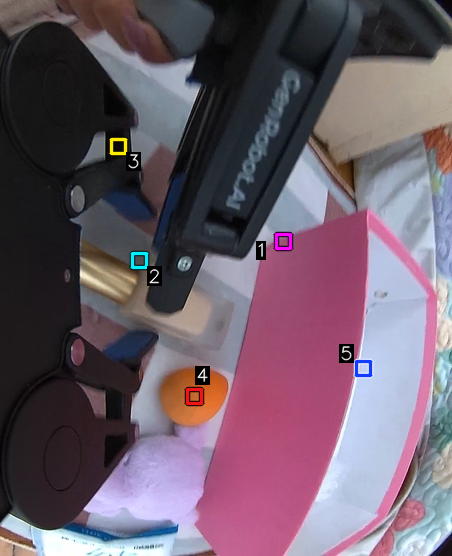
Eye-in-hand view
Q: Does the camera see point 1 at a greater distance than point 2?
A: Yes.
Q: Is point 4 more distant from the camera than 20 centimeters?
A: No.
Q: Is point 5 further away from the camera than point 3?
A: Yes.
